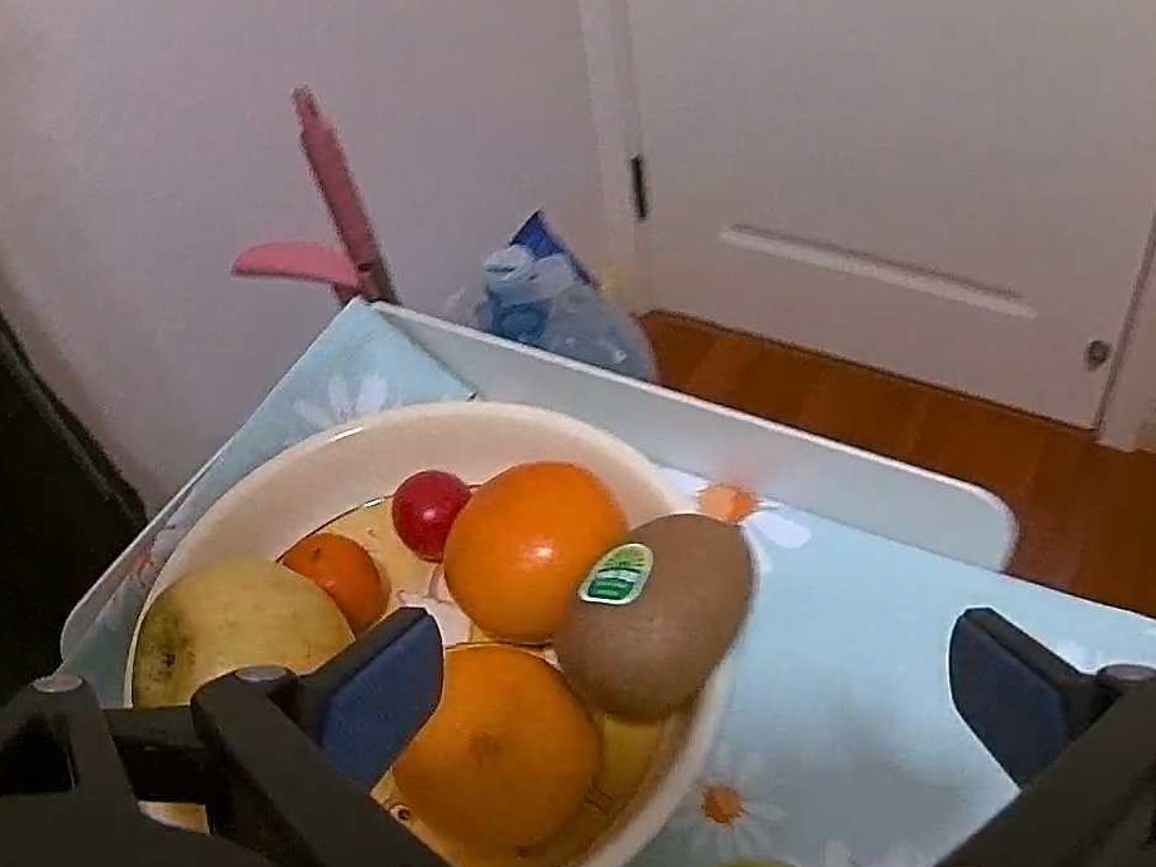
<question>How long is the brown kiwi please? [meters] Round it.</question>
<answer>0.06 m.</answer>
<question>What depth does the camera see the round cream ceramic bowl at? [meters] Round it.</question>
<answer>0.34 m.</answer>
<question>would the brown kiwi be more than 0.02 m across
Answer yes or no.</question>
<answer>Yes.</answer>
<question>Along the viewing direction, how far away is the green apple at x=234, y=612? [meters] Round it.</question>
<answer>0.23 m.</answer>
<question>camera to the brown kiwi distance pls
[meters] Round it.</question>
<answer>0.24 m.</answer>
